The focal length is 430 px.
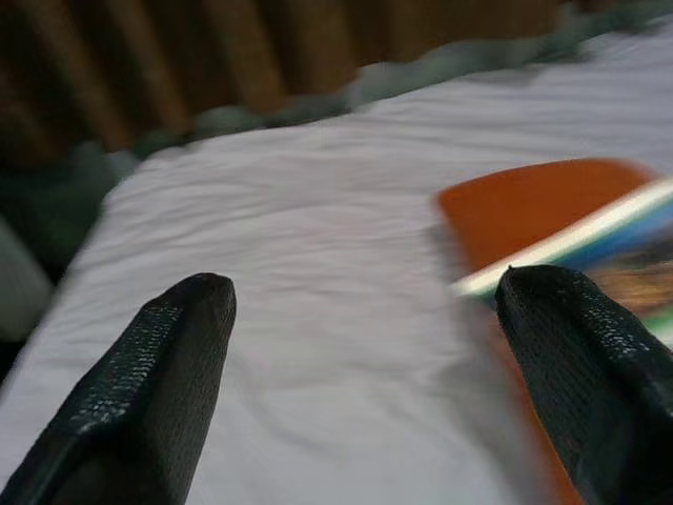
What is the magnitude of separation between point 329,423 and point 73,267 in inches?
19.82

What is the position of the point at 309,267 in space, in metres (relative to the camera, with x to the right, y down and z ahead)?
(-0.039, 0.019, 0.530)

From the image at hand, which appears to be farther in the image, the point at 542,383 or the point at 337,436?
the point at 337,436

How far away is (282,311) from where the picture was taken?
1.564 feet

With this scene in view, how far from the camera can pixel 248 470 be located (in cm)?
34.3

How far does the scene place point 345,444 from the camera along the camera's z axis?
13.61 inches

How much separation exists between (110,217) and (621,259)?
2.506 ft

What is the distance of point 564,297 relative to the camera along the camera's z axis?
7.5cm

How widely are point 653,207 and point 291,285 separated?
360 mm

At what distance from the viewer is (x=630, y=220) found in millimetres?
328

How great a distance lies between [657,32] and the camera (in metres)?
0.87

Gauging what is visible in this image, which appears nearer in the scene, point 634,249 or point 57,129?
point 634,249

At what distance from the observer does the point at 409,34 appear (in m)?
0.83

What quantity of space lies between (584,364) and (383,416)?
1.042 feet

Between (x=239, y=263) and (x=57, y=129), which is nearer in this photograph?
(x=239, y=263)

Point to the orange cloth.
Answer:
(526, 204)

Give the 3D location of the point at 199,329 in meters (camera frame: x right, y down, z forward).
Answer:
(-0.026, 0.014, 0.076)

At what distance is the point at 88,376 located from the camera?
61 millimetres
